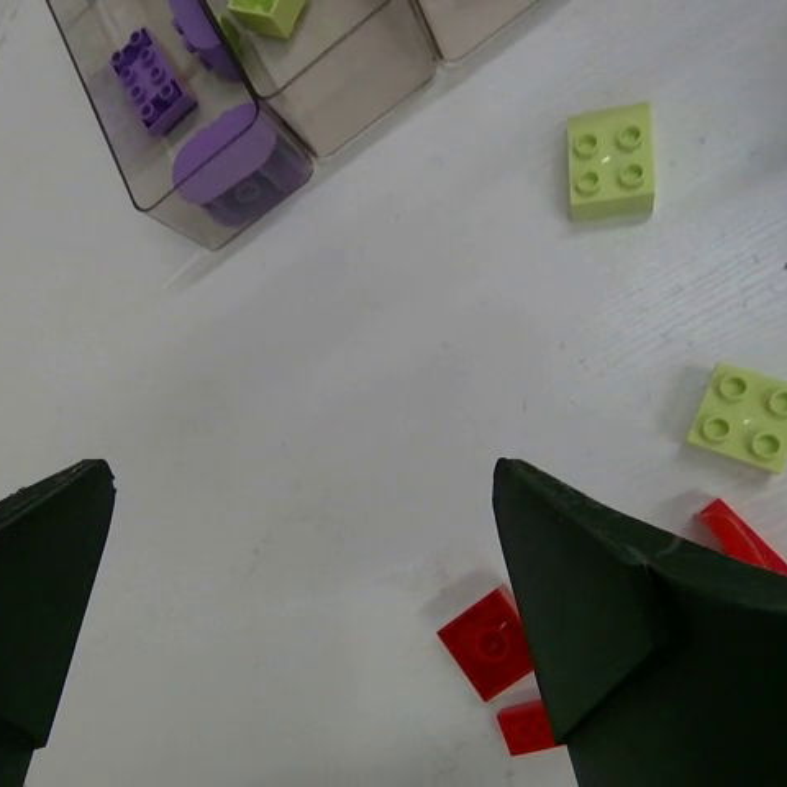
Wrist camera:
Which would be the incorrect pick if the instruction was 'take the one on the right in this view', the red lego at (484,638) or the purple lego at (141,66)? The purple lego.
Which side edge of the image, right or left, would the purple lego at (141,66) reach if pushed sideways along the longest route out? Right.
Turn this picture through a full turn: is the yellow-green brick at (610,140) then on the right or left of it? Right.
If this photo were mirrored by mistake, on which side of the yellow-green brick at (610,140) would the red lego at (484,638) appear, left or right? Right.
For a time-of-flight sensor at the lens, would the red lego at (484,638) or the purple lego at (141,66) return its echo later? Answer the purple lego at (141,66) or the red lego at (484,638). The purple lego.
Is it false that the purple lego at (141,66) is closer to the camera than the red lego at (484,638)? Yes.
